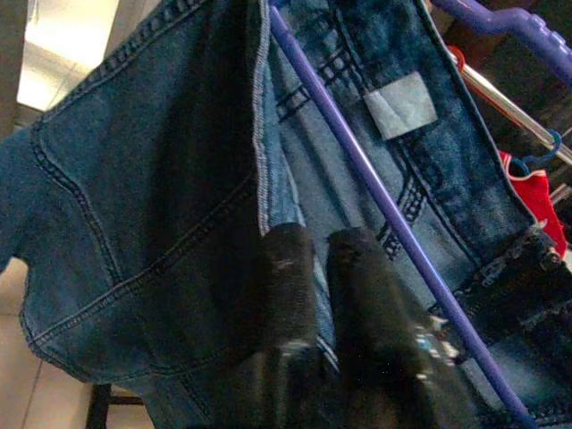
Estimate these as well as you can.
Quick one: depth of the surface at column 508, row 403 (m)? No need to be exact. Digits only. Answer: 0.16
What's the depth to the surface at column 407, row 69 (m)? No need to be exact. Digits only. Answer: 0.15
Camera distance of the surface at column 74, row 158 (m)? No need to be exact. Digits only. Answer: 0.20
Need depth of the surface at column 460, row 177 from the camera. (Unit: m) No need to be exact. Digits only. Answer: 0.16
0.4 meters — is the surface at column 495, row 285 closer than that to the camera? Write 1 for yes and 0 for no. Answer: 1
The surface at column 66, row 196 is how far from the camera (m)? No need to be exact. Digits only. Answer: 0.21
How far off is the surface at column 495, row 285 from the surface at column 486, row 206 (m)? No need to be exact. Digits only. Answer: 0.04
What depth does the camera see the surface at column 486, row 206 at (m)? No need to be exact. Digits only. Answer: 0.17
